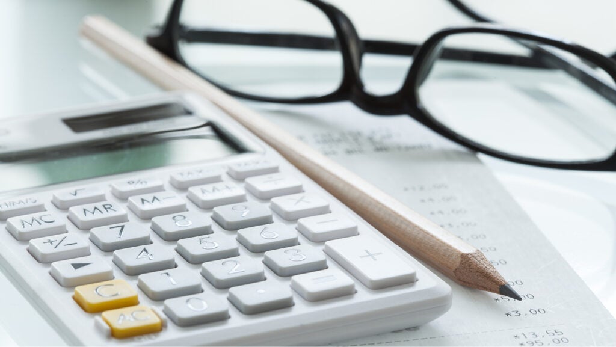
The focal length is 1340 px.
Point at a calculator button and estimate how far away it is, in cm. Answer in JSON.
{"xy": [370, 261], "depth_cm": 26.7}
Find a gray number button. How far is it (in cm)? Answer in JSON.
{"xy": [196, 309], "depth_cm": 24.8}
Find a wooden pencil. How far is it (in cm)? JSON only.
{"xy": [314, 167], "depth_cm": 32.2}
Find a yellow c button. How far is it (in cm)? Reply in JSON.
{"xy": [105, 296], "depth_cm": 25.1}
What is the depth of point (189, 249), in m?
0.27
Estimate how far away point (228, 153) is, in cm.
33.0
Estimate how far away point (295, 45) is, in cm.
46.7
